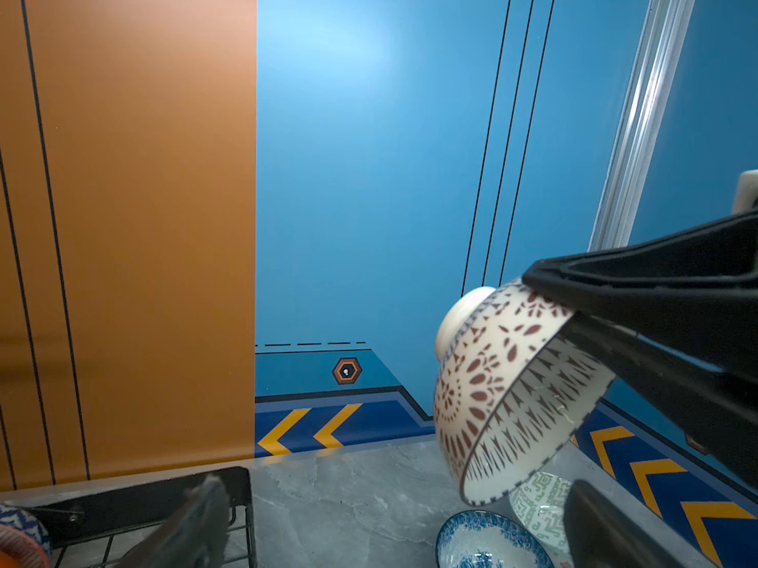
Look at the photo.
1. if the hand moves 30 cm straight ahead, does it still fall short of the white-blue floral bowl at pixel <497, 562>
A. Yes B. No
B.
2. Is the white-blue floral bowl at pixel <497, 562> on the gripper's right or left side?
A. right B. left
A.
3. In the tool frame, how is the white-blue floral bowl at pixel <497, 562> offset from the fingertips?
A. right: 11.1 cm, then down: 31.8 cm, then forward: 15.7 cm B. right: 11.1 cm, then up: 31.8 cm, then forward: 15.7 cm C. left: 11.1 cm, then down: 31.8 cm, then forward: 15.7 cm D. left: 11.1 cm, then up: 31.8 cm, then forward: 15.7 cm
A.
